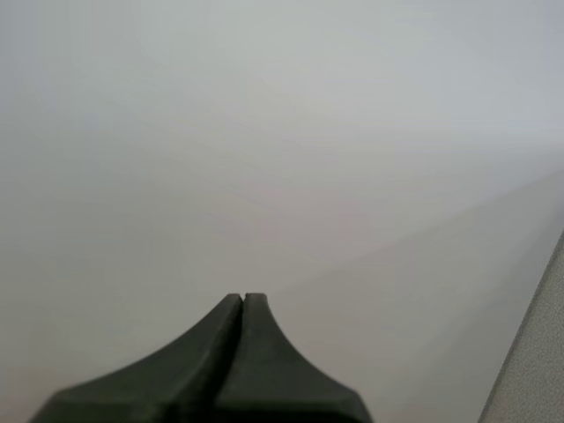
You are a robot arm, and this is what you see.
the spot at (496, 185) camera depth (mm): 434
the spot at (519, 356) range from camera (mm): 488
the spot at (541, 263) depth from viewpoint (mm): 465
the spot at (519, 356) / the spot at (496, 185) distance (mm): 257
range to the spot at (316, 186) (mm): 416
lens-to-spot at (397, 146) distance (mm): 412
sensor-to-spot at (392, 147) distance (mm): 412
